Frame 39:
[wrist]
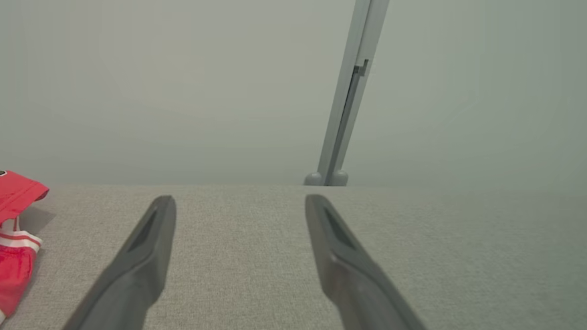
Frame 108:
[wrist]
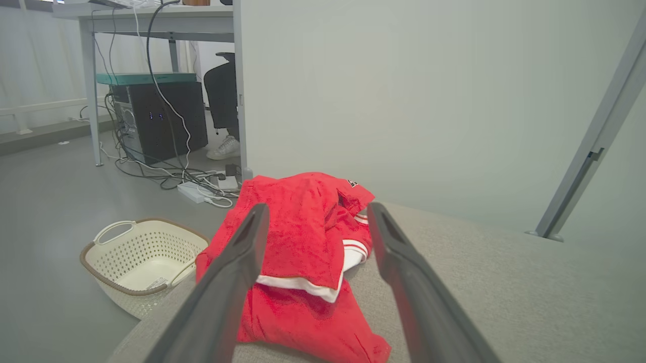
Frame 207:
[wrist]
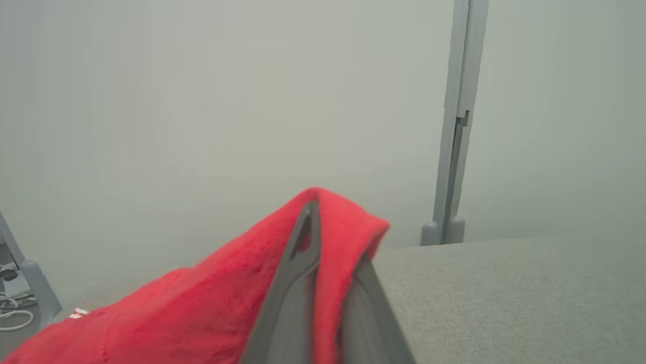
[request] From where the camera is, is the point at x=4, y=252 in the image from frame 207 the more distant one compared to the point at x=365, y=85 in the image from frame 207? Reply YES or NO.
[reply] YES
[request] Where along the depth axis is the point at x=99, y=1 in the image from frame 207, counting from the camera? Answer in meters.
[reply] I'd say 0.533 m.
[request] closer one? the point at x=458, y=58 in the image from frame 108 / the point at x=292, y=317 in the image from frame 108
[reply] It looks like the point at x=292, y=317 in the image from frame 108 is nearer.
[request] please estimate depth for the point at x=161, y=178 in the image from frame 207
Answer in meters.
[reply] 0.668 m from the camera.
